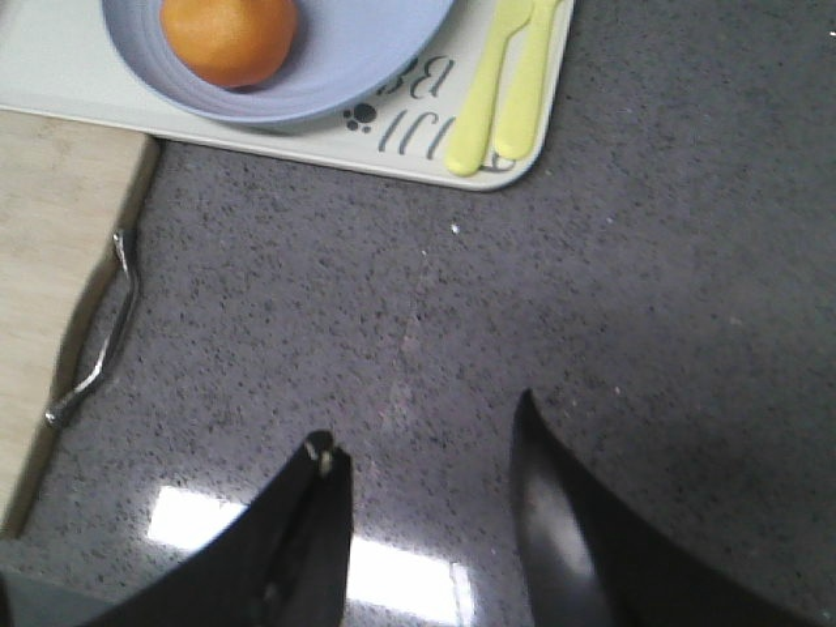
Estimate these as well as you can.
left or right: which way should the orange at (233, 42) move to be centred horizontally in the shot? Right
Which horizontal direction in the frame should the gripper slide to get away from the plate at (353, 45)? Right
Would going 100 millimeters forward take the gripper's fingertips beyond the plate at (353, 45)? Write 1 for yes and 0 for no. 0
